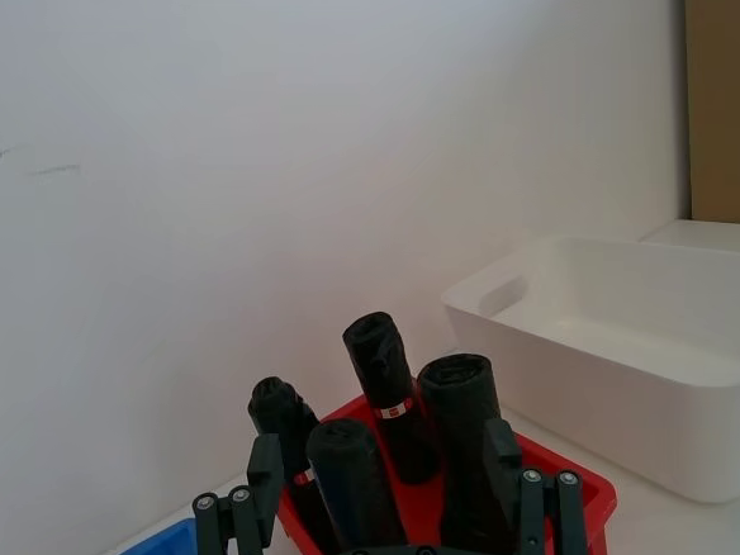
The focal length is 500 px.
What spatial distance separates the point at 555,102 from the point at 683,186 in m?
0.35

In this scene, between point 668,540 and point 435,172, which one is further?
point 435,172

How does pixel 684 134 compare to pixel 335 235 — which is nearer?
pixel 335 235

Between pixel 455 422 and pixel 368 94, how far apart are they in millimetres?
375

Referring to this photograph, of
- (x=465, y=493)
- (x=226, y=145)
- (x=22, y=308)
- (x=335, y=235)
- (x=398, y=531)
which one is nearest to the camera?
(x=398, y=531)

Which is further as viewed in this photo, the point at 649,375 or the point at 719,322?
the point at 719,322

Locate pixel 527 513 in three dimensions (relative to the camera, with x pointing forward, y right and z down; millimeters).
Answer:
(140, 44, 67)

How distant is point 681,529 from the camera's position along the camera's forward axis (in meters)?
0.35

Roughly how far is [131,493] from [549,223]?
0.61 meters

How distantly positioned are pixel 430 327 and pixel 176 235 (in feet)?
1.07

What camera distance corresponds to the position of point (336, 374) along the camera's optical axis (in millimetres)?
577

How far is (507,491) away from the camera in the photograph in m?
0.15

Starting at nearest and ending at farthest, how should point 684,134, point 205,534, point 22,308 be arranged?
1. point 205,534
2. point 22,308
3. point 684,134

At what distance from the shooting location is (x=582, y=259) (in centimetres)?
58.3

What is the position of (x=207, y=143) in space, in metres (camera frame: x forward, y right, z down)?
(0.467, -0.153, -0.126)

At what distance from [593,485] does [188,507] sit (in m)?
0.40

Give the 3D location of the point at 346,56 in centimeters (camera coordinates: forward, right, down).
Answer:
(52.3, -2.5, -23.2)

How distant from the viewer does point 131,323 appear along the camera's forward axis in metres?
0.46

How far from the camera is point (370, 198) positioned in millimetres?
563

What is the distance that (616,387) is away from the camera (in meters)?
0.36

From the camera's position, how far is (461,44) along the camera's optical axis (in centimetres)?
59.2

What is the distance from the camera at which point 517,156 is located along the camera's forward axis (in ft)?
2.18

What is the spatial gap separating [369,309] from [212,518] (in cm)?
44.3
